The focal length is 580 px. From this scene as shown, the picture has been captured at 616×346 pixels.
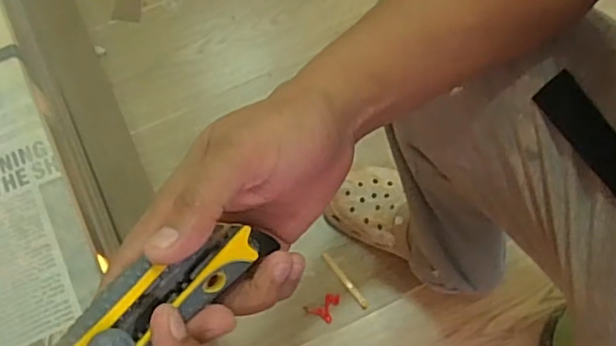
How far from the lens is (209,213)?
0.852ft

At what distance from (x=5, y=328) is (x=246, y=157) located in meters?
0.213

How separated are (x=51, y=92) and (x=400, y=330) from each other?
0.552 metres

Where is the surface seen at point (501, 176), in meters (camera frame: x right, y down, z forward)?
(0.154, 0.003, 0.462)

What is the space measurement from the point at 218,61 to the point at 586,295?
0.673 m

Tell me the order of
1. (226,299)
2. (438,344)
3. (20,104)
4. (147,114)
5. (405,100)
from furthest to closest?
(147,114) → (438,344) → (20,104) → (405,100) → (226,299)

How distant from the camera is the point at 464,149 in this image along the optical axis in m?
0.457

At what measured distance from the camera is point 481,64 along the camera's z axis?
1.179 ft

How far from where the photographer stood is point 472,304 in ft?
2.673

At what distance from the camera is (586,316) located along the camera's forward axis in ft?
1.400

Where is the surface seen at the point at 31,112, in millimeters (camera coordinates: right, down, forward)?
(-195, -42, 409)

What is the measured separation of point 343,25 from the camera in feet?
3.151

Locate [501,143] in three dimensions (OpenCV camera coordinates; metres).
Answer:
(0.147, -0.023, 0.443)

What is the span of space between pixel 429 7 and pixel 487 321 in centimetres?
59.2

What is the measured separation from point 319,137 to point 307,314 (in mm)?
574

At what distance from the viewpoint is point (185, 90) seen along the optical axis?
3.029 ft

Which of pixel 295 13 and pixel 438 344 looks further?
pixel 295 13

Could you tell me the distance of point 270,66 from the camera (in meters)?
0.937

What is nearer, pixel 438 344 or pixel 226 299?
pixel 226 299

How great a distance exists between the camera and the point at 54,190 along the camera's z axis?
0.390 m

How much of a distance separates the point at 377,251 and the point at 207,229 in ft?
1.992

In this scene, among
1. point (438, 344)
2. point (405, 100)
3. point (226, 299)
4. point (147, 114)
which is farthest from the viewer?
point (147, 114)

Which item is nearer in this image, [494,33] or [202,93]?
[494,33]
